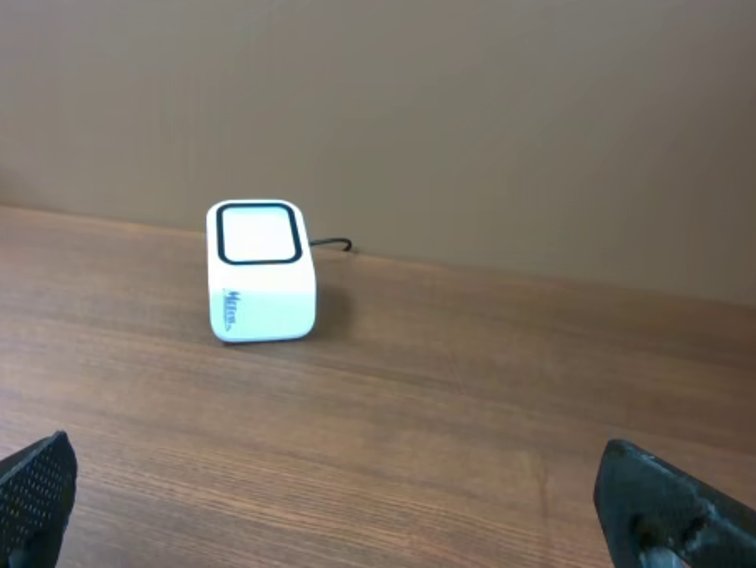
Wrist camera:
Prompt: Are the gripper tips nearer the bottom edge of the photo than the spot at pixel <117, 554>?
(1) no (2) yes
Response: 1

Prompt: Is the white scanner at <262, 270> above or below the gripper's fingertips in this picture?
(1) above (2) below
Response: 1

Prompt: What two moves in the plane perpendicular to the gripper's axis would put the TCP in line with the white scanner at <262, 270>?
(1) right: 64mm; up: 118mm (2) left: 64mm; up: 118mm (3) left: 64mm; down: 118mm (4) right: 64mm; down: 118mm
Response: 3

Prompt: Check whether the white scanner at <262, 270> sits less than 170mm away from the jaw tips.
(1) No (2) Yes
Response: 1

